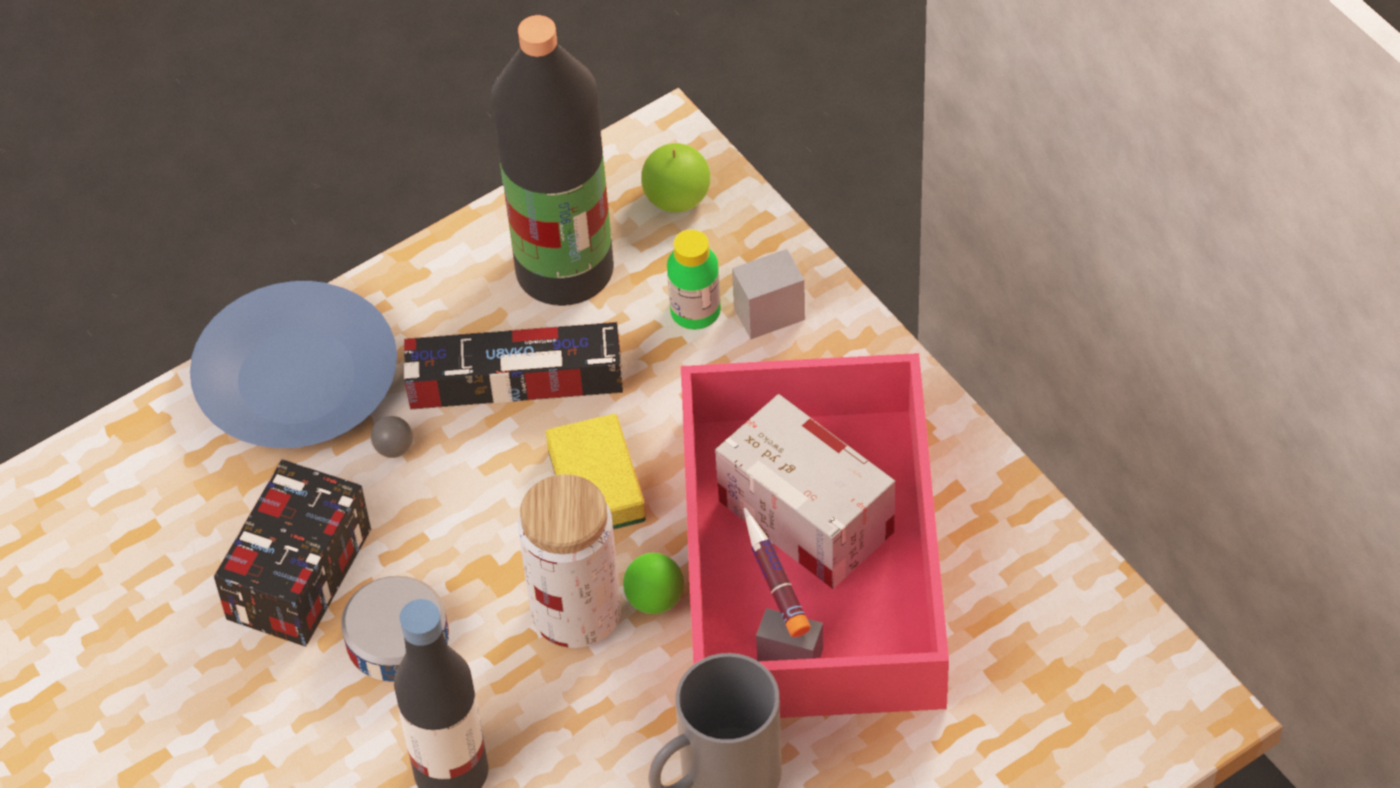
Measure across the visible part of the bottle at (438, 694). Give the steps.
Physical size: about 5.9 cm
Endpoints: (397, 703), (473, 688)
Size in pixels = sqrt((473 - 397)^2 + (703 - 688)^2) = 77 px
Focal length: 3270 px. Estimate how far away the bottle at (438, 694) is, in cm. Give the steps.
Depth = focal length * physical size / size in pixels = 3270 * 5.9 / 77 = 250.6 cm
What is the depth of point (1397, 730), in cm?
311.7
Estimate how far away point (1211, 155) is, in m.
2.863
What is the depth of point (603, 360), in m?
2.786
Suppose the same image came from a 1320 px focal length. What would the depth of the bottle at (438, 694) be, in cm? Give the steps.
Depth = focal length * physical size / size in pixels = 1320 * 5.9 / 77 = 101.1 cm
